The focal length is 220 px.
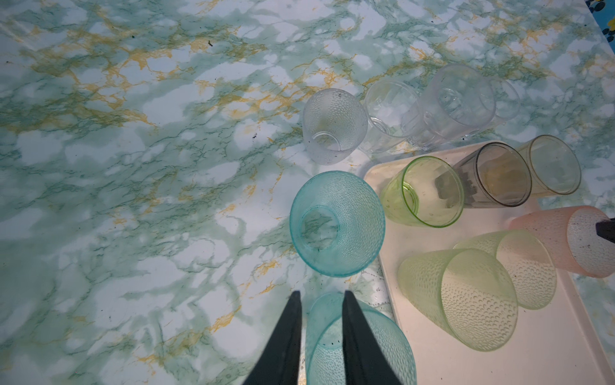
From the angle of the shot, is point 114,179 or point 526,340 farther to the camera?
point 526,340

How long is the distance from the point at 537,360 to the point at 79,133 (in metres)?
0.642

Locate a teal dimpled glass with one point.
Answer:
(389,343)

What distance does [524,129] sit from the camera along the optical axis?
0.380 metres

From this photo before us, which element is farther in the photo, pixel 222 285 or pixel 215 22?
pixel 215 22

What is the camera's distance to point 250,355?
238 mm

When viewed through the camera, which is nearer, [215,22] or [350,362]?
[350,362]

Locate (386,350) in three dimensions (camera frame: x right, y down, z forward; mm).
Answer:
(55, 135, 181)

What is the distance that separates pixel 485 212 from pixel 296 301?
0.352 meters

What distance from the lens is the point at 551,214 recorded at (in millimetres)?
257

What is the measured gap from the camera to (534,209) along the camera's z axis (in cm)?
33.6

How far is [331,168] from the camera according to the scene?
30.5 cm

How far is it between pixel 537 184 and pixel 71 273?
1.765ft

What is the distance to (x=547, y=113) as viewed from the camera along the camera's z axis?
398 millimetres

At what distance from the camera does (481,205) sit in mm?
263

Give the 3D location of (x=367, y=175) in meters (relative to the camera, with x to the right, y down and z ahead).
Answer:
(0.067, -0.004, 0.308)

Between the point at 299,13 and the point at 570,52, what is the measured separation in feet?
1.879

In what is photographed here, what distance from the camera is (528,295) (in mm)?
224
